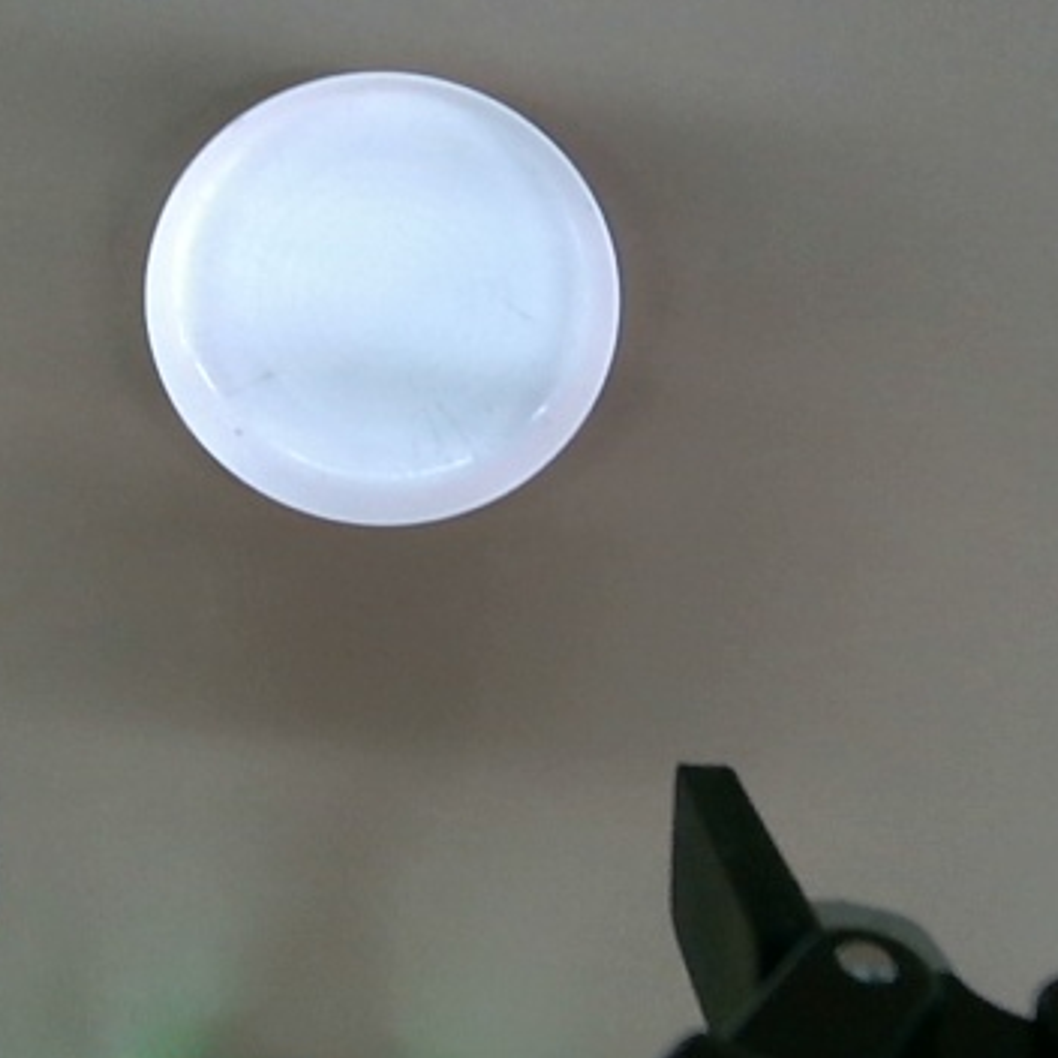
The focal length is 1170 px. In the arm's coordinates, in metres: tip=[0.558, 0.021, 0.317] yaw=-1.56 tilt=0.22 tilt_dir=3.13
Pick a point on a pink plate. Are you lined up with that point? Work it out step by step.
Pink plate: pixel (383, 299)
Going straight down, the gripper lands at: (386, 258)
Error right in the picture ≈ -0.001 m
Error up in the picture ≈ -0.017 m
Picture right, in the arm's axes = (cos(yaw), sin(yaw)) = (cos(-1.56), sin(-1.56)) = (0.011, -1.000)
Picture up, in the arm's axes = (-sin(yaw), cos(yaw)) = (1.000, 0.011)
Move = error right × picture right + error up × picture up = -0.001 × (0.011, -1.000) + (-0.017) × (1.000, 0.011) = (-0.017, 0.001) m
Target = tip + move = (0.558, 0.021) + (-0.017, 0.001) = (0.541, 0.022) m
Distance to move = √((-0.017)² + 0.001²) = 0.017 m
Lined up (within 0.02 m)? 0.017 < 0.02, so yes
